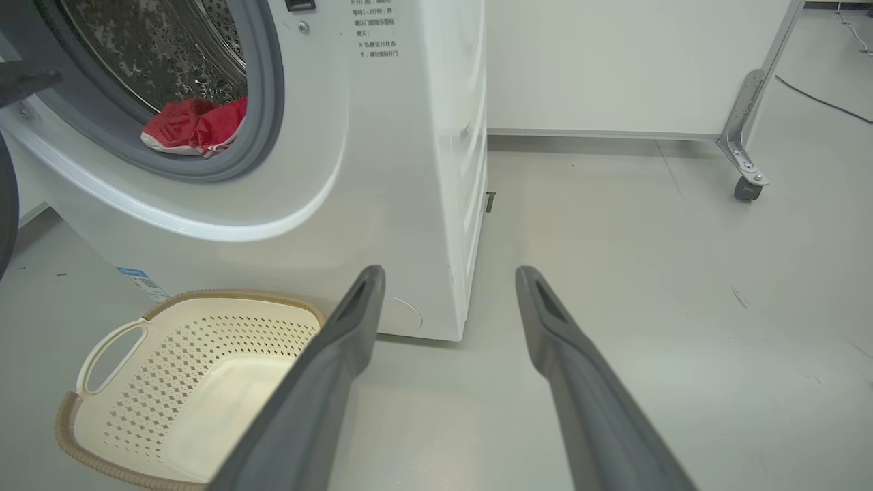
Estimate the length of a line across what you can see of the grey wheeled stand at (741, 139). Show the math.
Actual span ≈ 24.9 cm
Endpoints: (740, 90), (743, 200)
Span in the image = √((743 − 740)² + (200 − 90)²) = 110 px
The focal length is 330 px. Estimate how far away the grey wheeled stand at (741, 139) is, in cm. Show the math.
Depth = focal length × actual span ÷ span in the image = 330 × 24.9 ÷ 110 = 74.7 cm
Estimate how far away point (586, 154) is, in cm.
90.9
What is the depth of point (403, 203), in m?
0.33
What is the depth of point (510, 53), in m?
0.77
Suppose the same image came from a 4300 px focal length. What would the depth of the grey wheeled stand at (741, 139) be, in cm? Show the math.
Depth = focal length × actual span ÷ span in the image = 4300 × 24.9 ÷ 110 = 973.4 cm
